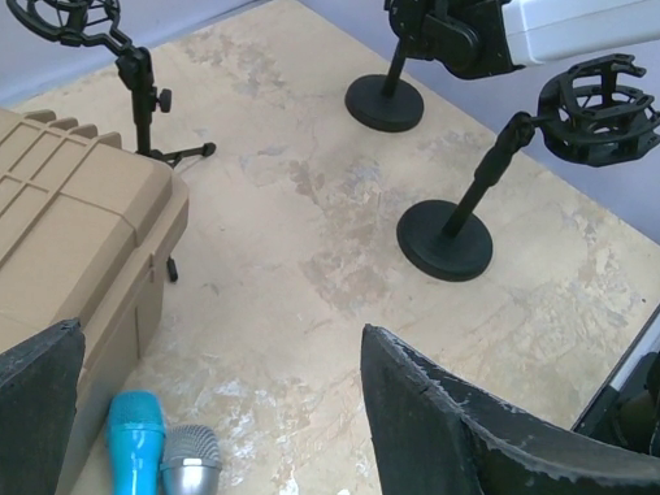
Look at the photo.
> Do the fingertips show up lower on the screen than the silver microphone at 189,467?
no
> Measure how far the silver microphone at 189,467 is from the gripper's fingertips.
around 0.31 meters
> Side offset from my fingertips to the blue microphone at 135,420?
0.08 meters to the left
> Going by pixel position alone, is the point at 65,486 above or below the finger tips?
below
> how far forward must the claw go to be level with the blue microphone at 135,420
around 0.11 meters
